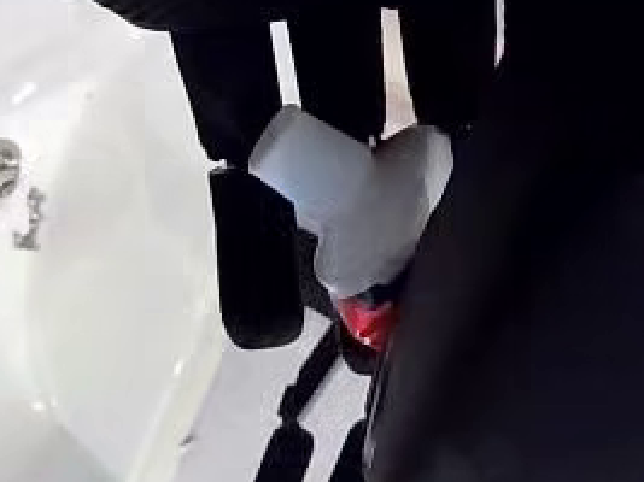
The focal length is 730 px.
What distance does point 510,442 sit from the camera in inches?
2.65

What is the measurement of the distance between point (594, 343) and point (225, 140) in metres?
0.09

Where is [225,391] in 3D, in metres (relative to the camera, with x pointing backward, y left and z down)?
(-0.706, 0.088, 0.142)

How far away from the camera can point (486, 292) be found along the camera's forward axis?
0.198 feet

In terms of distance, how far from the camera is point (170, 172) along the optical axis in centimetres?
55.7

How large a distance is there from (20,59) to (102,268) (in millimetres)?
175

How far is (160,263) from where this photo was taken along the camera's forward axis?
1.891 ft

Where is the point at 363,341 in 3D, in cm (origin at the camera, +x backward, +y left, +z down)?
(-11.3, -0.7, 1.6)

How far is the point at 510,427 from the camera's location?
0.217ft

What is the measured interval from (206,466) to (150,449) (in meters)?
0.09

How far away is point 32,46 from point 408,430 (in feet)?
1.51

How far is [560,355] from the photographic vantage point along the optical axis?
60mm

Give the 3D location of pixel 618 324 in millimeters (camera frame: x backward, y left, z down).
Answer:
(-56, -24, 7)

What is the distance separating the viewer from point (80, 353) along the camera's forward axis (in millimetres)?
606

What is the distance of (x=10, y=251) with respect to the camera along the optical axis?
0.57m

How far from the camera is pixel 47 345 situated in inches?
23.93

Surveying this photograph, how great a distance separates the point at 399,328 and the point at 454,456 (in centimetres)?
1.4

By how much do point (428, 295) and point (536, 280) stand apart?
14 millimetres
